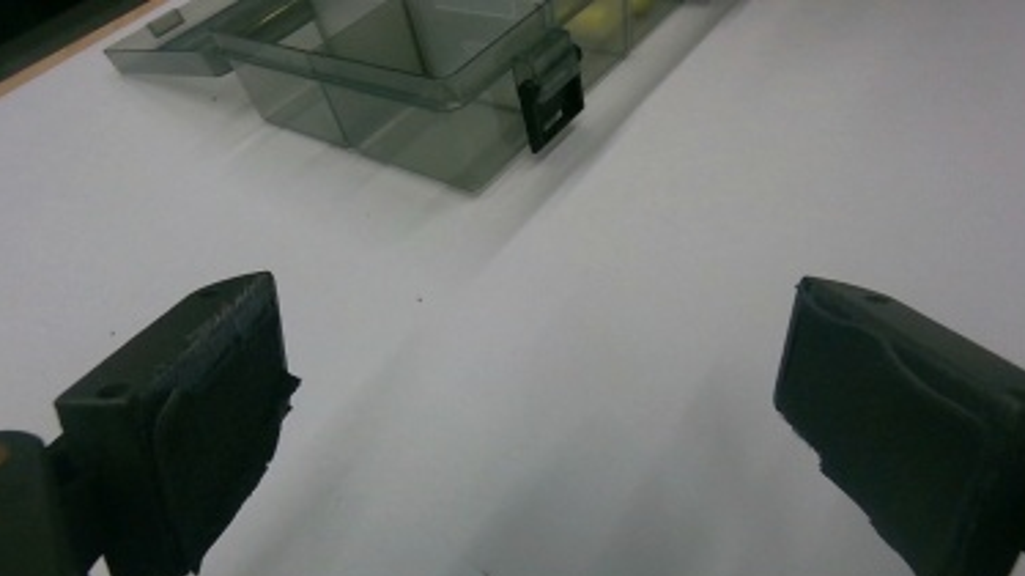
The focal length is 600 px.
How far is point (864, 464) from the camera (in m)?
0.079
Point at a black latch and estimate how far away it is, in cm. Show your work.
Pixel: (549, 80)
Edges: (545, 37), (553, 135)
Apparent size = sqrt((553 - 545)^2 + (135 - 37)^2) = 98 px
Actual size ≈ 3.1 cm
Distance from the camera = focal length * actual size / apparent size = 600 * 3.1 / 98 = 19.0 cm
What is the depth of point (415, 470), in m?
0.138
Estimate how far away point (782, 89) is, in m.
0.204
